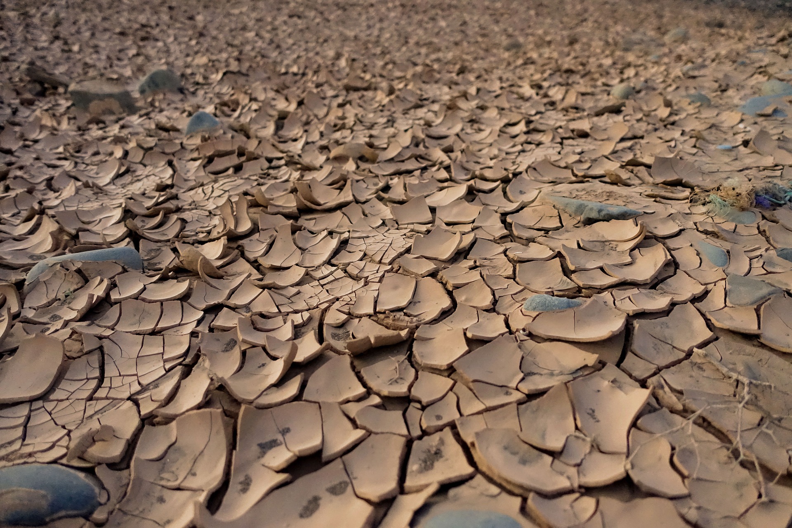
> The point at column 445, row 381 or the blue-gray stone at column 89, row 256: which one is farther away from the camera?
the blue-gray stone at column 89, row 256
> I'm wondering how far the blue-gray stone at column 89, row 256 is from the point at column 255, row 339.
approx. 25.0 cm
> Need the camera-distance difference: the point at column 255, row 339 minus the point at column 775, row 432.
approx. 10.9 cm
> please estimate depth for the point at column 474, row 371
approx. 48.1 cm
